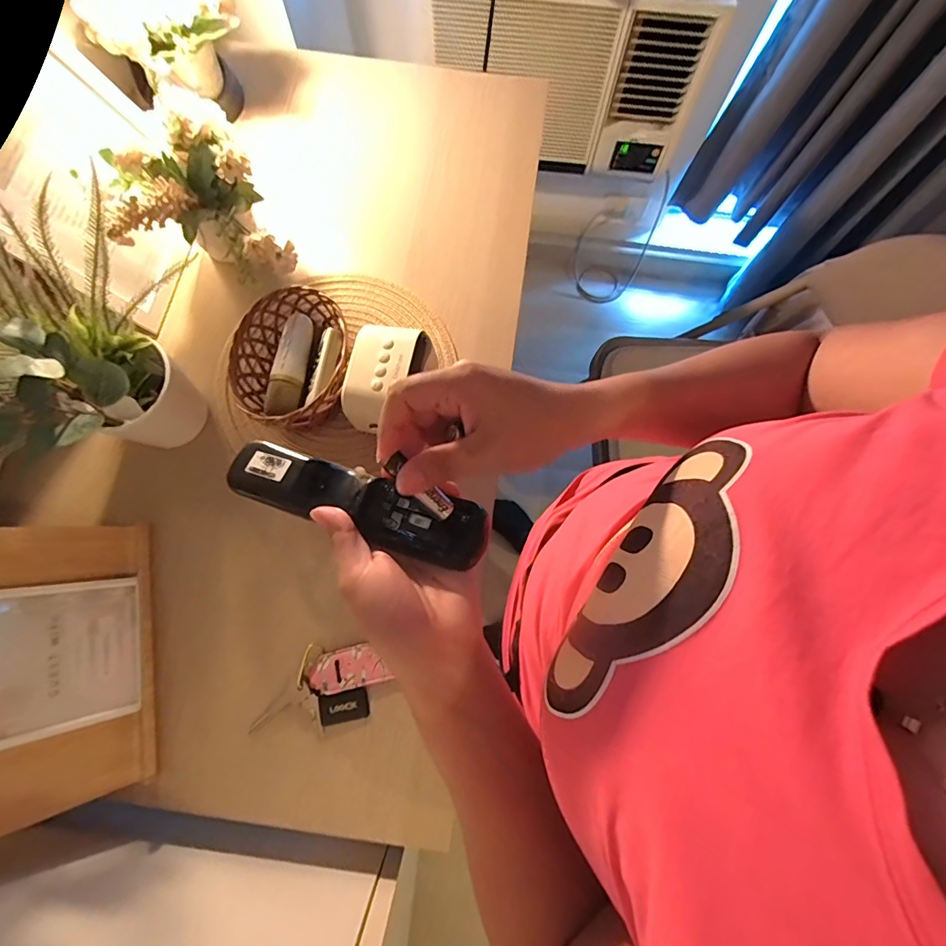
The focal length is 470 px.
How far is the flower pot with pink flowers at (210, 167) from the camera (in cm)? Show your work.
Edges: (111, 240), (290, 241)
Actual size ≈ 19.8 cm
Size in pixels = √((290 − 111)² + (241 − 240)²) = 179 px
Distance = focal length × actual size / size in pixels = 470 × 19.8 / 179 = 52.0 cm
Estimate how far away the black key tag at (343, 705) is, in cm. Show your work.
Edges: (317, 712), (369, 702)
Actual size ≈ 5.5 cm
Size in pixels = √((369 − 317)² + (712 − 702)²) = 53 px
Distance = focal length × actual size / size in pixels = 470 × 5.5 / 53 = 48.8 cm
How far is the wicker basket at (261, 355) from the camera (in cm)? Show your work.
Edges: (289, 286), (289, 429)
Actual size ≈ 16.3 cm
Size in pixels = 429 − 286 = 143 px
Distance = focal length × actual size / size in pixels = 470 × 16.3 / 143 = 53.6 cm
